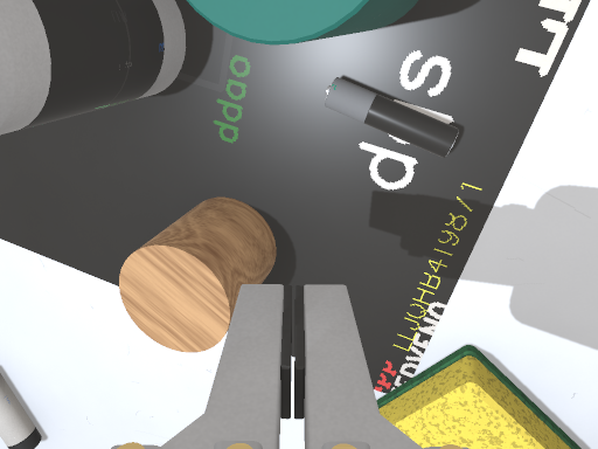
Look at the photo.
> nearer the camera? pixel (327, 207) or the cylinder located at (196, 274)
The cylinder located at (196, 274)
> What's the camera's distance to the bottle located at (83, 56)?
Approx. 0.125 meters
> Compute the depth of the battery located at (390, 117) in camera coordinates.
Approx. 0.153 meters
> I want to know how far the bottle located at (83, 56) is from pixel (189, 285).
Approx. 0.075 meters
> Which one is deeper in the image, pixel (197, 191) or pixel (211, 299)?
Pixel (197, 191)
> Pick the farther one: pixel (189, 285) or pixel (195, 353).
Pixel (195, 353)
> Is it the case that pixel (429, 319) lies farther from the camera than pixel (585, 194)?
Yes
